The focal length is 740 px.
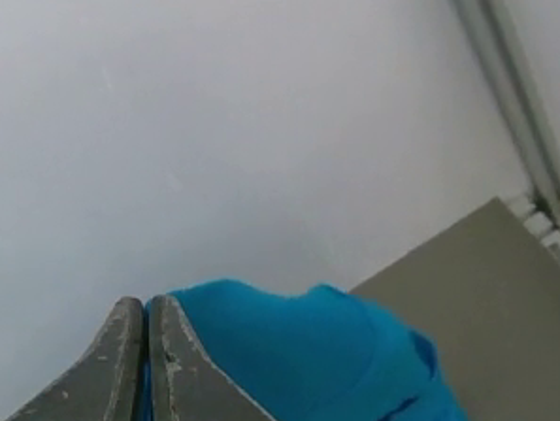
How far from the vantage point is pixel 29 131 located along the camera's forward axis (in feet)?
1.924

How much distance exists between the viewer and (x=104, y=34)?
1.844 feet

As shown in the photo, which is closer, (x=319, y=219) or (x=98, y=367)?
(x=98, y=367)

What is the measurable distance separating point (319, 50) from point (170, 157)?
6.24 inches

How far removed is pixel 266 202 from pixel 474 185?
0.764 ft

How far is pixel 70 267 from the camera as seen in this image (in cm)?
68.9

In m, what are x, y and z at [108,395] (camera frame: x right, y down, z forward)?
(-0.022, 0.023, 0.091)

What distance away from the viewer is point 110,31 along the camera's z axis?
0.561 metres

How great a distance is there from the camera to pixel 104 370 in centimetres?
9.9

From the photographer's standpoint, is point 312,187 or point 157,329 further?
point 312,187

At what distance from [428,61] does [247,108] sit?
172 mm

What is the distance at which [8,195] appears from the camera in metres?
0.616

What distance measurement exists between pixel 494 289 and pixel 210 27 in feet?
1.288

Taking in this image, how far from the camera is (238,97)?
642mm

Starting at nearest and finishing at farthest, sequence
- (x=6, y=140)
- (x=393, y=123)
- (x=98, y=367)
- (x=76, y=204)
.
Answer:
(x=98, y=367) → (x=6, y=140) → (x=76, y=204) → (x=393, y=123)

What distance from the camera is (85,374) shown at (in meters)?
0.098

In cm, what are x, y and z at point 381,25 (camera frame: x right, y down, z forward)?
(8.5, -15.8, 65.1)

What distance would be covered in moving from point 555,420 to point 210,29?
1.446 ft

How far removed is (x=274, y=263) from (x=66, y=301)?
0.218m

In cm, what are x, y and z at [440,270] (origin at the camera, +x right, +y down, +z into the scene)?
(16.6, 6.4, 81.3)

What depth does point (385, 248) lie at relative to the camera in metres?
0.827

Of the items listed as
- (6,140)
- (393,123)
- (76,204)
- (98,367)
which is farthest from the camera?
(393,123)
